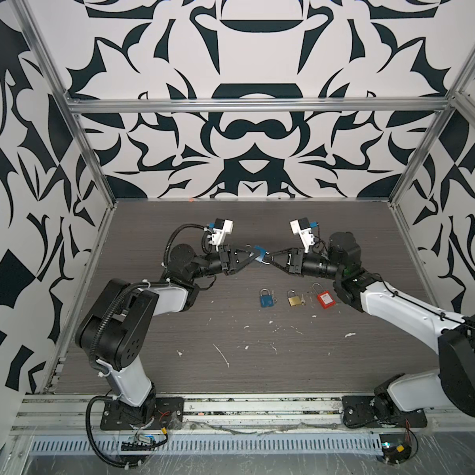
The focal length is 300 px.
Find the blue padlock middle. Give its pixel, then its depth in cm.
(267, 300), 95.0 cm
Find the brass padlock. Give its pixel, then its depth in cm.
(293, 299), 96.5 cm
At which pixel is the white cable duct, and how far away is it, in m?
(331, 442), 0.723 m
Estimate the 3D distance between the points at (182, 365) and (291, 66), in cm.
91.6
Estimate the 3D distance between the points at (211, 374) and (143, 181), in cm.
77.2
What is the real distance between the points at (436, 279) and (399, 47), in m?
0.747
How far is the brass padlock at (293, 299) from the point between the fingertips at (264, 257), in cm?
26.6
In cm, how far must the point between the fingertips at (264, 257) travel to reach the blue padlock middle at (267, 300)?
23.1
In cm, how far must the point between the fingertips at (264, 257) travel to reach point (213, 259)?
13.1
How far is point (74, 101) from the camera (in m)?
0.937
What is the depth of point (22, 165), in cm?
77.6
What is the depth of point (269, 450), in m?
0.711
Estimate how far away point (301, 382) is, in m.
0.812
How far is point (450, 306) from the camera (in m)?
0.968
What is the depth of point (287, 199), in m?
1.280
